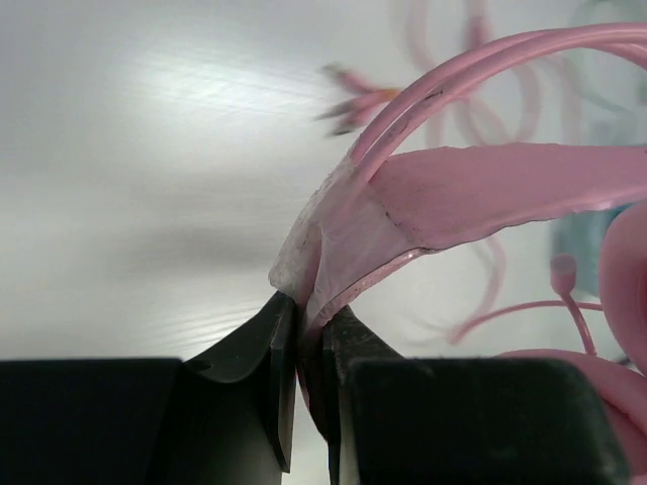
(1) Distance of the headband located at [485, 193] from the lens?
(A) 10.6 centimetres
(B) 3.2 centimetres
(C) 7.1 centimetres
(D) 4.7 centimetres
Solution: (A) 10.6 centimetres
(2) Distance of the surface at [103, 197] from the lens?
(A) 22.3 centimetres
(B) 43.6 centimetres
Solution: (A) 22.3 centimetres
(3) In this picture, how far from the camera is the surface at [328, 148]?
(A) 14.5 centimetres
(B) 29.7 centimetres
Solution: (B) 29.7 centimetres
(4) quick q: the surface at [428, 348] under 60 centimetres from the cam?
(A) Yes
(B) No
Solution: (A) Yes
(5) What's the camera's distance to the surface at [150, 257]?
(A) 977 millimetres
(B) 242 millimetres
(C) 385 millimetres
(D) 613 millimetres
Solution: (B) 242 millimetres
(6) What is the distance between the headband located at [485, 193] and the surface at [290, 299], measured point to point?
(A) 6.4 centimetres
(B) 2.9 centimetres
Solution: (A) 6.4 centimetres
